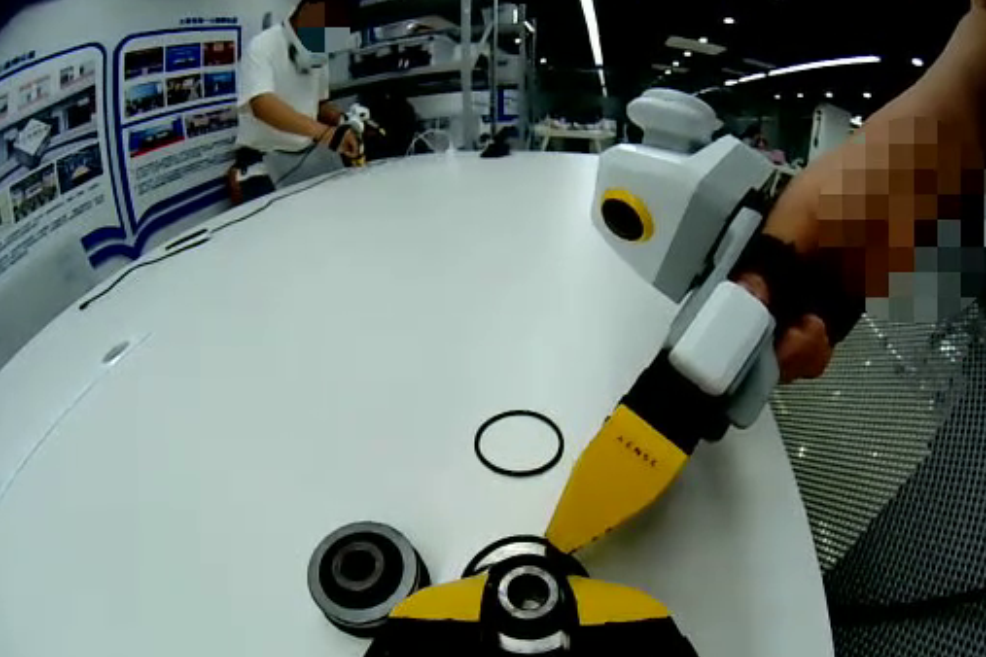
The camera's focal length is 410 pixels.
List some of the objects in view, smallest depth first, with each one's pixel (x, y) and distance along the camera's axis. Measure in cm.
plastic storage bin: [413, 53], 172.7 cm
plastic storage bin: [508, 67], 267.4 cm

